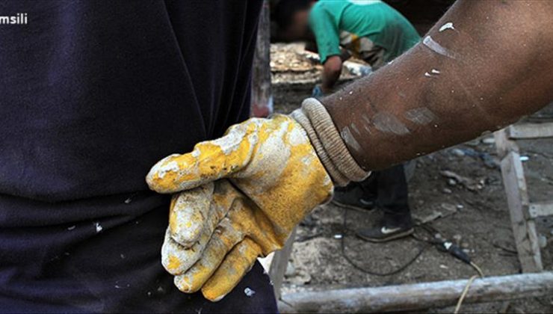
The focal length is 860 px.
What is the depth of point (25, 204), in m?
0.81
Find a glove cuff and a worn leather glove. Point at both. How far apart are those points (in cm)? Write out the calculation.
Glove cuff: pixel (328, 143), depth: about 83.0 cm
Worn leather glove: pixel (243, 196), depth: about 86.8 cm
Offset across the image: about 9.8 cm
Depth offset = 86.8 - 83.0 = 3.8 cm
Distance = sqrt(offset across the image^2 + depth offset^2) = sqrt(9.8^2 + 3.8^2) = 10.5 cm
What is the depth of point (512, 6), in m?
0.73
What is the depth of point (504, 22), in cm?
73.9
